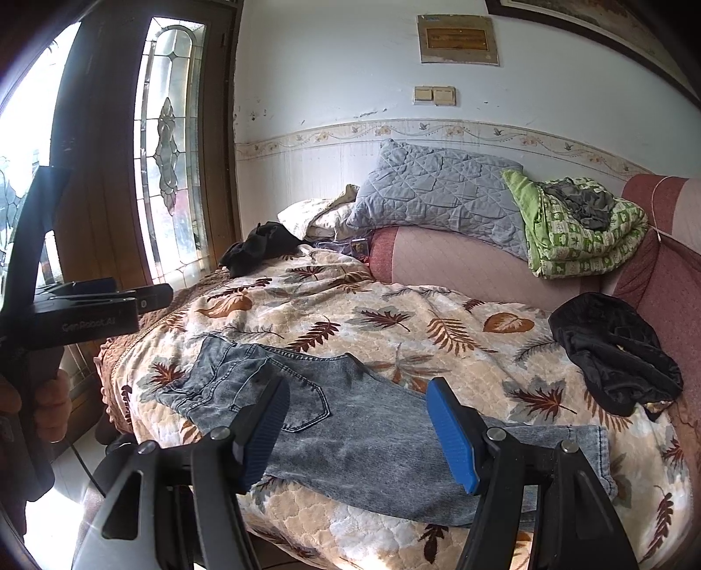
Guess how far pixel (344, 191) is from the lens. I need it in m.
Maybe 0.990 meters.

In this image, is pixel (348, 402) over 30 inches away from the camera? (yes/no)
no

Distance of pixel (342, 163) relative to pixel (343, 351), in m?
Roughly 0.938 meters.

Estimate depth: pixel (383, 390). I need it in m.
Looks like 0.412 meters.

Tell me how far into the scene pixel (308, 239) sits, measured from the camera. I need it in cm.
Looks like 97.9 centimeters.

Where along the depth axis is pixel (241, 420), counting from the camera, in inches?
The camera is 3.3 inches from pixel (241, 420).

